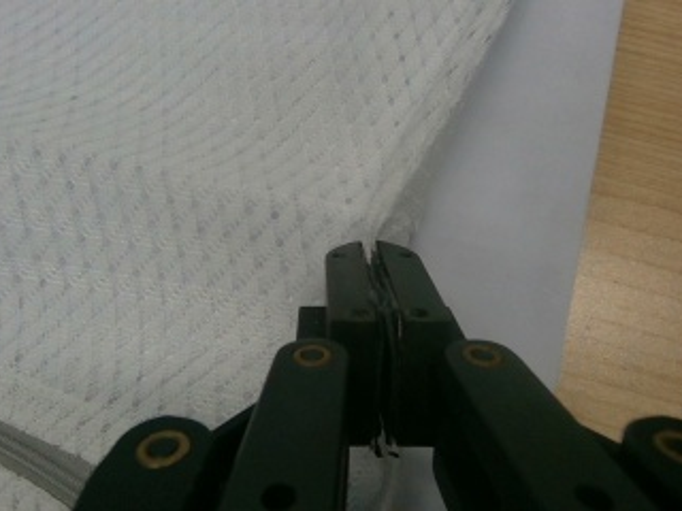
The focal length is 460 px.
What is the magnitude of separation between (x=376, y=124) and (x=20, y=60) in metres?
0.130

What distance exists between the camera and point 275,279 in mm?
116

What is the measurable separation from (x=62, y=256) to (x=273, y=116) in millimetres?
74

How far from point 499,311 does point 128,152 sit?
0.398 ft

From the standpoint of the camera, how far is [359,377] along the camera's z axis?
0.254 ft

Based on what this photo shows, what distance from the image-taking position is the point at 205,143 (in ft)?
0.470

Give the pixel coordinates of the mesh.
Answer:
(143, 192)

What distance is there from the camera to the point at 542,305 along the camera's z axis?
5.27 inches

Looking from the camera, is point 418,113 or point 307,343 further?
point 418,113

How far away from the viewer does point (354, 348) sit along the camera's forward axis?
0.253ft

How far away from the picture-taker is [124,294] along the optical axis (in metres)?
0.119

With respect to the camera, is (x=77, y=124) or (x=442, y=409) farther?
(x=77, y=124)

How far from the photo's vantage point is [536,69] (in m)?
0.152

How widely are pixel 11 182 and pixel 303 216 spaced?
0.314 ft

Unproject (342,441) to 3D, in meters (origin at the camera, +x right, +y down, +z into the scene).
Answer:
(0.000, 0.022, 0.056)

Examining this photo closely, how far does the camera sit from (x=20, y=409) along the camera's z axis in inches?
4.33

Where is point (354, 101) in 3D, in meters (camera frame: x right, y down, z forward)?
(0.004, -0.049, 0.147)
